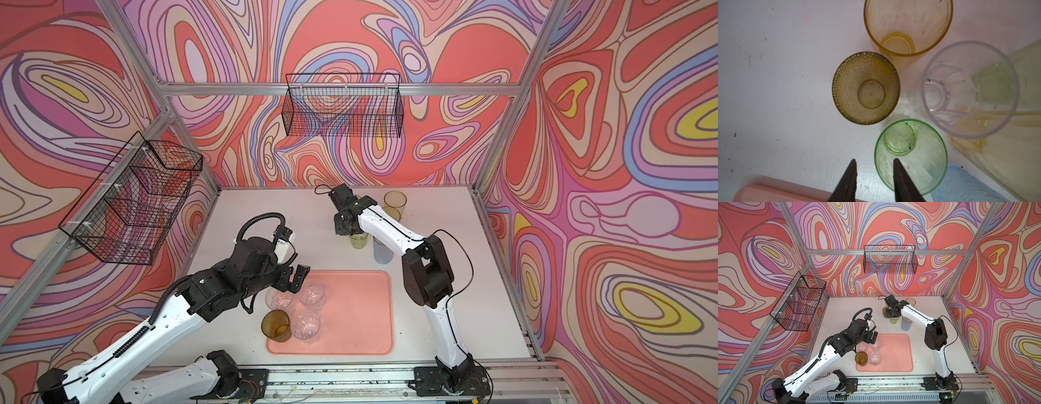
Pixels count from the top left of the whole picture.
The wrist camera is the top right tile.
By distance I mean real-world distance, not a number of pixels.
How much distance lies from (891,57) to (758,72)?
0.857ft

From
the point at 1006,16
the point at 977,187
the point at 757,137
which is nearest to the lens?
the point at 977,187

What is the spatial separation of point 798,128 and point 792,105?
0.042 metres

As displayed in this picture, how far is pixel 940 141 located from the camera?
0.373 feet

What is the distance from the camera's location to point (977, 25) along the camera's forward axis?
0.611ft

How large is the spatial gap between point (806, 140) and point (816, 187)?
3.13 inches

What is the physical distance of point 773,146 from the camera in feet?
0.692

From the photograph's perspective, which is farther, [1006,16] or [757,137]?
[757,137]

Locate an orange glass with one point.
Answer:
(908, 25)

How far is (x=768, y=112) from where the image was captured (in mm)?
214

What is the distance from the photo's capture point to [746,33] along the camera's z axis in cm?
22.3

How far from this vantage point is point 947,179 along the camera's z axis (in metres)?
0.152

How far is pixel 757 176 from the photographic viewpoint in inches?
8.33

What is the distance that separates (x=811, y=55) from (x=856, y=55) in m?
0.134

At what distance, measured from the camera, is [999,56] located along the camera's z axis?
10.0 centimetres

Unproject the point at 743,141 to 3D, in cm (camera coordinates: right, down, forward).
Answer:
(-24.7, 7.2, 21.6)

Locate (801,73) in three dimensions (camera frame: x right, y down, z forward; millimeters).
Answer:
(-133, -46, 211)

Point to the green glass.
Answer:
(910, 162)

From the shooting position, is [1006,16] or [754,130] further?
[754,130]

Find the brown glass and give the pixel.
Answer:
[866,87]
